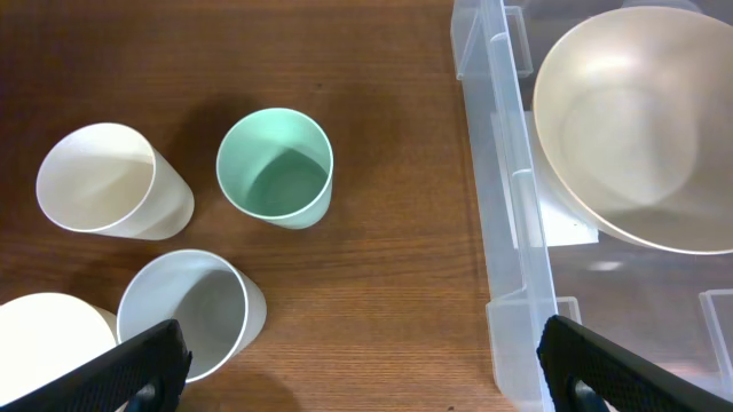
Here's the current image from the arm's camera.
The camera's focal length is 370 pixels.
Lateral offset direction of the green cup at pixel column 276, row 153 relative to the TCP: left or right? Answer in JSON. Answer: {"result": "left"}
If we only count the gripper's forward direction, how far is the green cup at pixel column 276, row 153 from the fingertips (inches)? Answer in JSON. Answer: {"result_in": 8.8}
